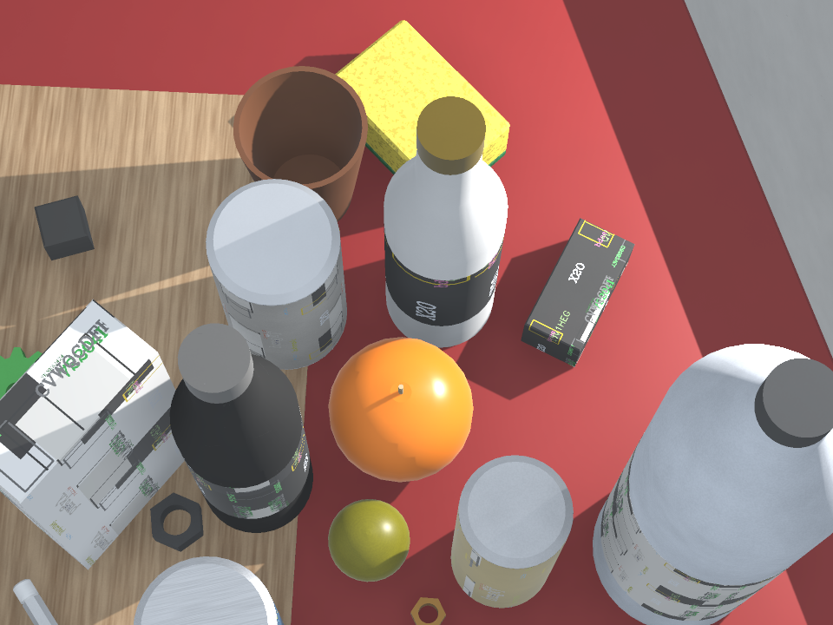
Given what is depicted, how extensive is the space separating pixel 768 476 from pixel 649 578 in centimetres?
17.2

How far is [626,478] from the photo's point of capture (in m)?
0.790

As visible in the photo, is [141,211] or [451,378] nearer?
[451,378]

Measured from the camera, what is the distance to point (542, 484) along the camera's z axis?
80.0 centimetres

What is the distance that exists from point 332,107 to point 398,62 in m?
0.057

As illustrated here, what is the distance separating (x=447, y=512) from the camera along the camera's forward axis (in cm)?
93.1

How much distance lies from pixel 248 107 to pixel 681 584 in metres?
0.334

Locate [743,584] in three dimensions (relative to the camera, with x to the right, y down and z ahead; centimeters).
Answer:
(14.4, 12.0, 76.5)

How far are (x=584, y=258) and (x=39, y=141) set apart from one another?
1.047 ft

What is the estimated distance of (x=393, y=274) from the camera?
885mm

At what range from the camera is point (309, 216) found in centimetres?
85.1

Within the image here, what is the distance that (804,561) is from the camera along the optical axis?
3.035 feet

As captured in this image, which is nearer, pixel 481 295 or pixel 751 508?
pixel 751 508

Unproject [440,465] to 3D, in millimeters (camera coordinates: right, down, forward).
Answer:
(12, 79, 898)

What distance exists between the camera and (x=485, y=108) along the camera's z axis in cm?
96.0

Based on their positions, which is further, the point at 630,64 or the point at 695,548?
the point at 630,64

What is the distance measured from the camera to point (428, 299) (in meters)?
0.882
